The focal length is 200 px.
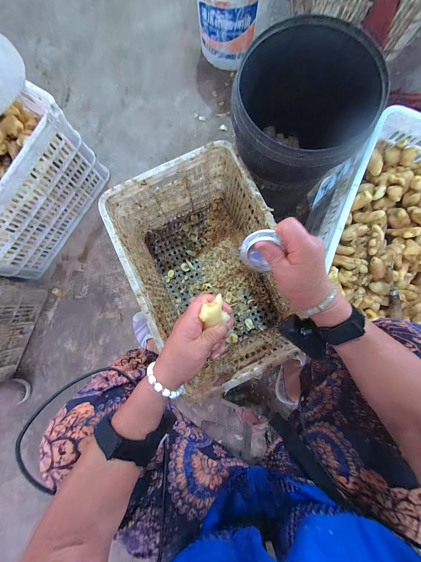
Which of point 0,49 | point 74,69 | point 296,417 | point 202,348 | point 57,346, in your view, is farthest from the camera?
point 74,69

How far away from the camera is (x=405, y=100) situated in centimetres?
76.8

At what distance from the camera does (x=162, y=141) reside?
2.635 feet

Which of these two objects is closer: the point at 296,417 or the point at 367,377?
the point at 367,377

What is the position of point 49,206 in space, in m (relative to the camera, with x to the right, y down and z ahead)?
(-0.508, -0.236, 0.643)

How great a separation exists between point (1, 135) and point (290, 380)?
104.3 cm

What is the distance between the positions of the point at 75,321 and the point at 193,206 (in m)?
0.590

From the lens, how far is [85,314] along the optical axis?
0.737 metres

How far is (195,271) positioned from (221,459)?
0.512m

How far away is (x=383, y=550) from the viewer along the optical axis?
18.4 centimetres

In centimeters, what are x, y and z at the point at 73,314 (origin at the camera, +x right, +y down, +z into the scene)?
(-49.5, 12.2, 73.6)

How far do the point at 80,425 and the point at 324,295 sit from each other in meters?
0.367

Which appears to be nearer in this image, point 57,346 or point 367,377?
point 367,377

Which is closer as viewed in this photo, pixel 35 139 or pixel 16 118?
pixel 35 139

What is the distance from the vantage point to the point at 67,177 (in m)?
0.644

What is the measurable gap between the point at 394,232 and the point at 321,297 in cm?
46.1

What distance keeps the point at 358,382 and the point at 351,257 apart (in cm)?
37.7

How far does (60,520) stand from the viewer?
0.686ft

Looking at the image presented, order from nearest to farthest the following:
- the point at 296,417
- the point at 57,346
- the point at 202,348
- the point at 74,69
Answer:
the point at 202,348 → the point at 296,417 → the point at 57,346 → the point at 74,69

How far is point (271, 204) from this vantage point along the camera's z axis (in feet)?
1.916

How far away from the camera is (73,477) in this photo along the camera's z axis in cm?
22.5

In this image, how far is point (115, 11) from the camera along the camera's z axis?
826mm

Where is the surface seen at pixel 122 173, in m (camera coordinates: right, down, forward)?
(-0.344, -0.421, 0.796)
